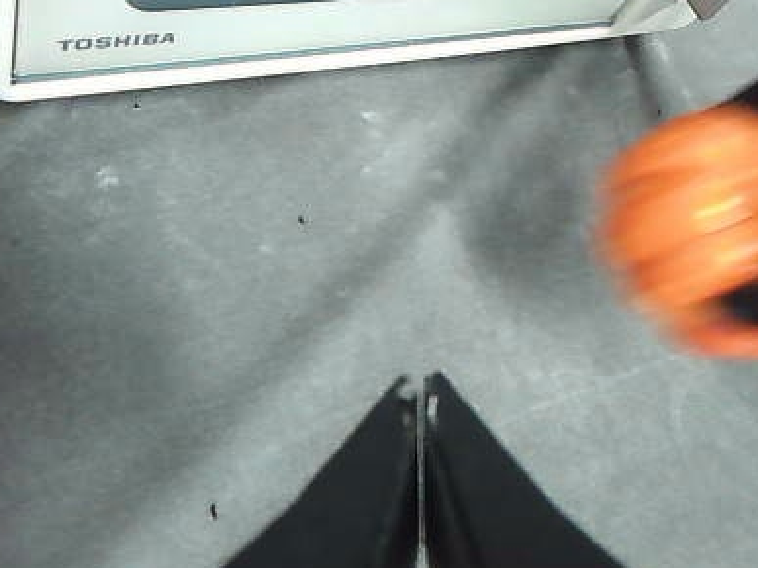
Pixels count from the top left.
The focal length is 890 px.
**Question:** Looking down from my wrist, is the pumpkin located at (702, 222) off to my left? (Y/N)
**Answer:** N

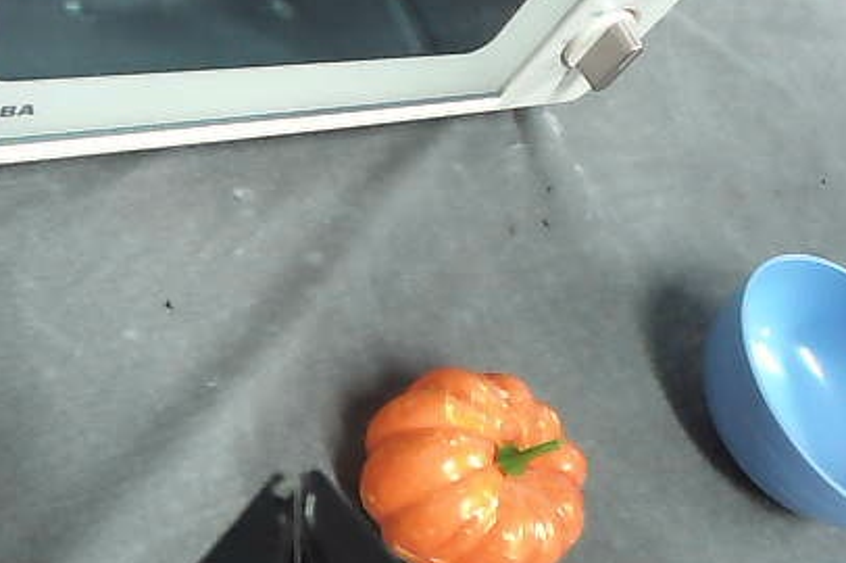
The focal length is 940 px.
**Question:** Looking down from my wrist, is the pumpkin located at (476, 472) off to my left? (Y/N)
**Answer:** N

